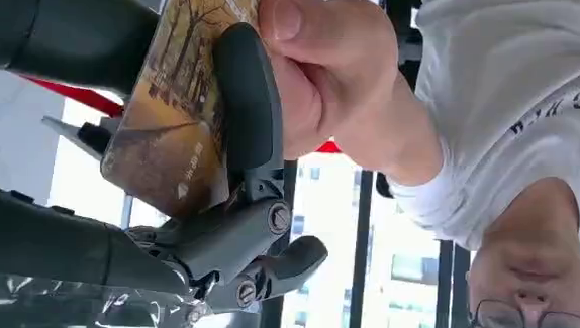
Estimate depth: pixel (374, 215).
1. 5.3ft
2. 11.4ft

2

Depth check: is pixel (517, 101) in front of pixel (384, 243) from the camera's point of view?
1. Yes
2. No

1

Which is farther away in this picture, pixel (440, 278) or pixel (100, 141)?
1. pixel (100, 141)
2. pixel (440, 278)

2

